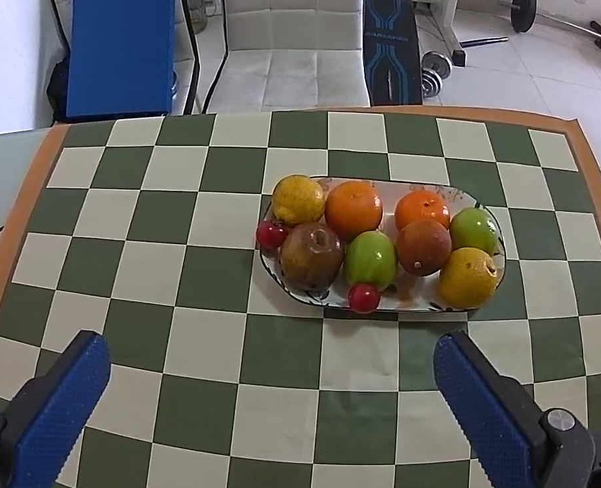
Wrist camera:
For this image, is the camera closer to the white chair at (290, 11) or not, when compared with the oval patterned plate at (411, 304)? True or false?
False
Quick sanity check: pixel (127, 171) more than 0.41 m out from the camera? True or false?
True
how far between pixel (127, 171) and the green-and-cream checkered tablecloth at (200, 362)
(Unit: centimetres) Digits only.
28.3
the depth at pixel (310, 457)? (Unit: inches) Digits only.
14.0
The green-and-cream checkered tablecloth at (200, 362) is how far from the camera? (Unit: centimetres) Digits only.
39.9
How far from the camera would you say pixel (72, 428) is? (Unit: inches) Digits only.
3.3
